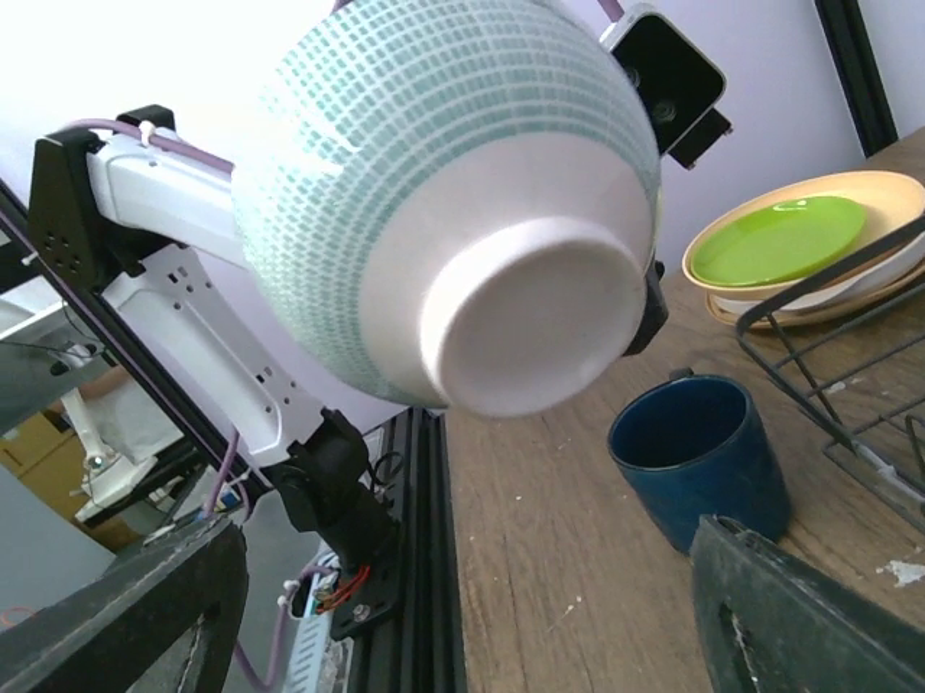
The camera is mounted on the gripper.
The small dark blue mug located at [688, 443] is the destination. Which way should the bowl located at [444, 186] be pushed: left or right?
Answer:
right
To drag the small dark blue mug located at [688, 443] across to the bowl located at [444, 186], does it go up or down in the image?
Answer:
up
camera-relative depth of the small dark blue mug located at [688, 443] versus the bowl located at [444, 186]: closer or farther?
Answer:
farther
